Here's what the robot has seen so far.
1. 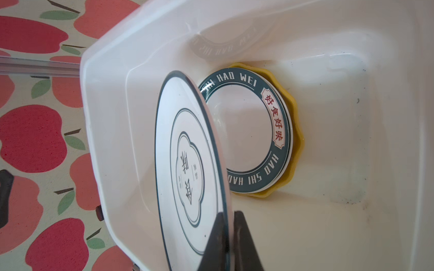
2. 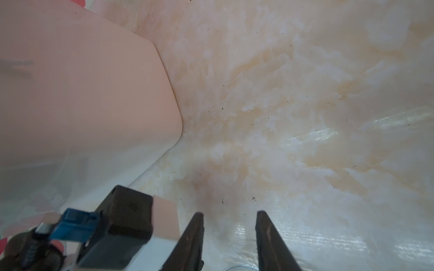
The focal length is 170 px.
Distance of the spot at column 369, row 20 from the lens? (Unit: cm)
12.5
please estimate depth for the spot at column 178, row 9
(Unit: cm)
26.0
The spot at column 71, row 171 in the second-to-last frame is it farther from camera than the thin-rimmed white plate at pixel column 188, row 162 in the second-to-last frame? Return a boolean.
True
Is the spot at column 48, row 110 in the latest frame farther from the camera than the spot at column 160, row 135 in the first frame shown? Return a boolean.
False
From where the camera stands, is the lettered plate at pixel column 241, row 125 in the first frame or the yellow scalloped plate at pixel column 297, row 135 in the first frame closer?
yellow scalloped plate
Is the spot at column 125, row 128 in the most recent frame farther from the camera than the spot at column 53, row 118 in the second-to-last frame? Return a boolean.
False
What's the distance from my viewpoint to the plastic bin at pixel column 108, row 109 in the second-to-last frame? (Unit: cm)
24.6
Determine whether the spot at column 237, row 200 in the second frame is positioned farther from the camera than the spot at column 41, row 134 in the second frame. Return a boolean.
True
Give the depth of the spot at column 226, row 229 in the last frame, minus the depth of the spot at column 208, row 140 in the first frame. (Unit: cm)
12.5
